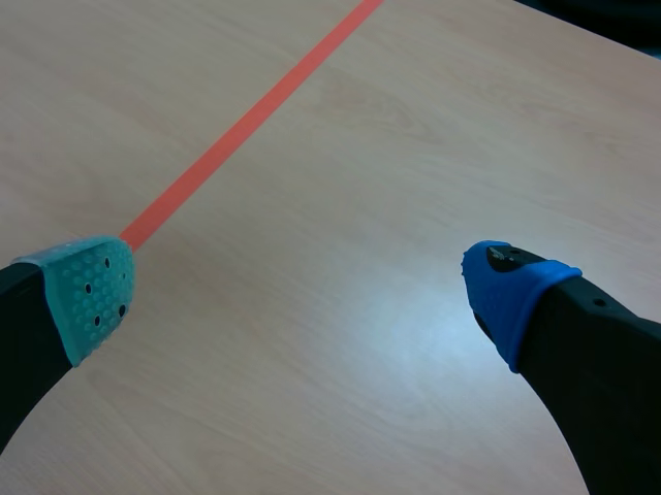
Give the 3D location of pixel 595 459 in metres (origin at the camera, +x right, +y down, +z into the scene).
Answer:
(0.046, 0.038, 0.070)

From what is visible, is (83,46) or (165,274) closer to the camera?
(165,274)

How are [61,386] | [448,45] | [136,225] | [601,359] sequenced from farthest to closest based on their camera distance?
[448,45]
[136,225]
[61,386]
[601,359]

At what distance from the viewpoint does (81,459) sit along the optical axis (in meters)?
0.24

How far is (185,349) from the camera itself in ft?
0.93

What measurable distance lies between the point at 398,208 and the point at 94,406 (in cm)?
27.2

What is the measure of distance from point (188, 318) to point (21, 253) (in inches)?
5.50

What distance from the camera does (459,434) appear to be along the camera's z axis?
27.8cm

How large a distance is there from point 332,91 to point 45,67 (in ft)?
0.93

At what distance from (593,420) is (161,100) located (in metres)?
0.42

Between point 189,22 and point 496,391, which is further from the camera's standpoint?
point 189,22

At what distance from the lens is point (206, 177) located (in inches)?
13.81

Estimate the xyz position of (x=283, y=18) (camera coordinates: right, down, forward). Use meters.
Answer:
(-0.062, -0.265, 0.465)

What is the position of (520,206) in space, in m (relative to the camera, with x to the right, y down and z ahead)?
(0.171, -0.036, 0.376)

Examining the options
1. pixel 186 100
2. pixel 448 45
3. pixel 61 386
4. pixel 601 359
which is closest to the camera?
pixel 601 359

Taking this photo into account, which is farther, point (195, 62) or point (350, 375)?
point (195, 62)

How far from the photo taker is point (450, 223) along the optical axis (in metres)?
0.36

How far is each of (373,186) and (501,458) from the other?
235mm

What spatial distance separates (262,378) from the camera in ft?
0.92

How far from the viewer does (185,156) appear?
0.36 m

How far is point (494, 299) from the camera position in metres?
0.10

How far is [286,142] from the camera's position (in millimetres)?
379

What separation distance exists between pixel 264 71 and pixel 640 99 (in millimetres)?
437
